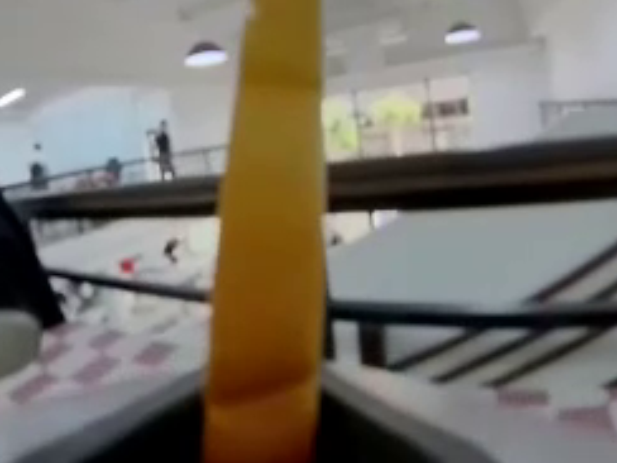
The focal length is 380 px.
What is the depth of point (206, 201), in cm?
62.5
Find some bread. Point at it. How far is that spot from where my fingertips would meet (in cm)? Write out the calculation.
Where the fingertips would meet: pixel (231, 360), depth ≈ 10.7 cm
Bread: pixel (264, 216), depth ≈ 8.4 cm
Ahead = object depth - fingertip depth = 8.4 - 10.7 = -2.3 cm
Right of the fingertips ≈ 0.9 cm
Down from the fingertips ≈ -4.5 cm
Total distance = sqrt(ahead^2 + right^2 + down^2) = sqrt((-2.3)^2 + 0.9^2 + (-4.5)^2) = 5.1 cm
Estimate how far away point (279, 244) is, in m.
0.08
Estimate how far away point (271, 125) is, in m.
0.09
